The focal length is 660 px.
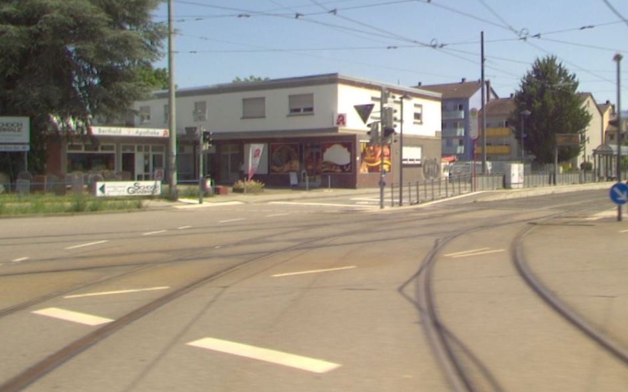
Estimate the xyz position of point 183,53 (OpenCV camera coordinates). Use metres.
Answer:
(-5.83, -6.27, 30.62)

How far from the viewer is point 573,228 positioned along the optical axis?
16180 mm

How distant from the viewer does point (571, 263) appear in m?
10.3

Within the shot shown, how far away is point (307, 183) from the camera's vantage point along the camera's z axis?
127 feet

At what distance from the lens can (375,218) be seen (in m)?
20.6

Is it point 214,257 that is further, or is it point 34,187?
point 34,187

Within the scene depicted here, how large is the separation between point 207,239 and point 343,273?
571 cm

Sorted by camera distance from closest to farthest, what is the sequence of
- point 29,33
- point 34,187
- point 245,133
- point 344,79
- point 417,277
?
point 417,277 → point 29,33 → point 34,187 → point 344,79 → point 245,133

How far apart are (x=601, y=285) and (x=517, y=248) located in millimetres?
4147

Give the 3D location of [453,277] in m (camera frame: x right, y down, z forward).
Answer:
(1.95, 1.09, 9.02)

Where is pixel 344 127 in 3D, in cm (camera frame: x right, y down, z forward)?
(195, -405, 4030)

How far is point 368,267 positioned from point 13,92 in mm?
29369

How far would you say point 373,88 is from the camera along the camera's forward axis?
1733 inches

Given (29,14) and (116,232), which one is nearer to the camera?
(116,232)

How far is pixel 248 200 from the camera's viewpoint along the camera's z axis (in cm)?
3271

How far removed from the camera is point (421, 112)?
49569 millimetres

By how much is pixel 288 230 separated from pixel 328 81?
85.8ft

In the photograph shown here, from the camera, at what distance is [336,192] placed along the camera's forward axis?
39848 mm

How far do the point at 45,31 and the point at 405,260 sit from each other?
1243 inches

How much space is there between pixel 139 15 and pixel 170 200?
38.7ft

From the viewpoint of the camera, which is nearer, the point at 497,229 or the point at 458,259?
the point at 458,259

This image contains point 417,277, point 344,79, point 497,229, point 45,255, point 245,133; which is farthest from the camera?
point 245,133

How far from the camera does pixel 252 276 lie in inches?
369
